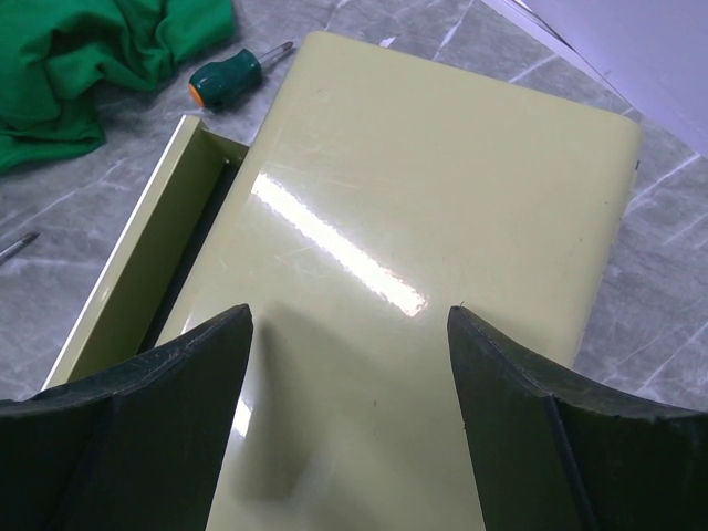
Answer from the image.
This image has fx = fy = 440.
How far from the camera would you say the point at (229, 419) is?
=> It's 0.126m away.
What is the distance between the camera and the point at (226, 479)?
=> The depth is 0.149m.
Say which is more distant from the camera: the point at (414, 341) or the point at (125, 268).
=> The point at (125, 268), by depth.
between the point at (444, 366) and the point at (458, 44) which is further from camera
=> The point at (458, 44) is the more distant one.
